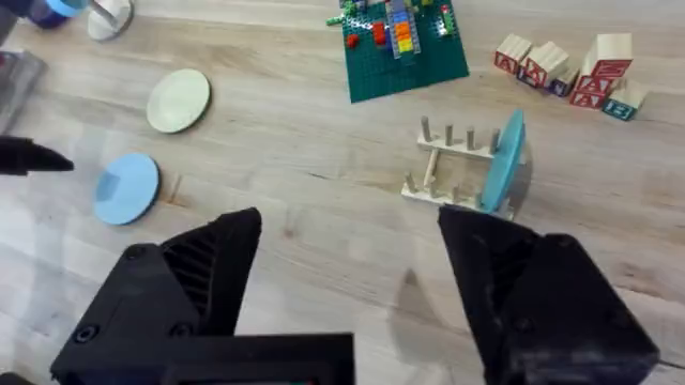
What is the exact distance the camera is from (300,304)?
0.47m

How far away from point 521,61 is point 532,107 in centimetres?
5.6

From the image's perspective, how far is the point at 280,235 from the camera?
50.7 centimetres

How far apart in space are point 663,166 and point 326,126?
15.31 inches

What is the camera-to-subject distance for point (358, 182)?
19.74 inches

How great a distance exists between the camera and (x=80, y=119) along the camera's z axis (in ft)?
2.25

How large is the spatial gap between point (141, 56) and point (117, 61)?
5.4 cm

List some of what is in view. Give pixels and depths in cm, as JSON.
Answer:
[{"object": "rack", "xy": [455, 164], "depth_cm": 47.4}, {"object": "toy blocks", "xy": [573, 71], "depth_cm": 44.6}, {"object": "teal plate", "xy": [503, 160], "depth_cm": 37.2}]

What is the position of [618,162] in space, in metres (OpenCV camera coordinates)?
(0.296, -0.026, 0.426)

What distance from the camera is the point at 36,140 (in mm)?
698

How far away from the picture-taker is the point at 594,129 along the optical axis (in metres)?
0.44

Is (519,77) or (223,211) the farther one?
(223,211)

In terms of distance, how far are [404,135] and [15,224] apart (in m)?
0.65

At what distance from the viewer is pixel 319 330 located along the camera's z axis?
0.45 metres

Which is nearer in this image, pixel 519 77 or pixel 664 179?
pixel 664 179

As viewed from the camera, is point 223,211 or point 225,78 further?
point 225,78

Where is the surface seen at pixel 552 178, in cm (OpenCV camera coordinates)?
(23.1, -0.9, 43.8)

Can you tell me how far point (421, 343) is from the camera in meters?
0.42
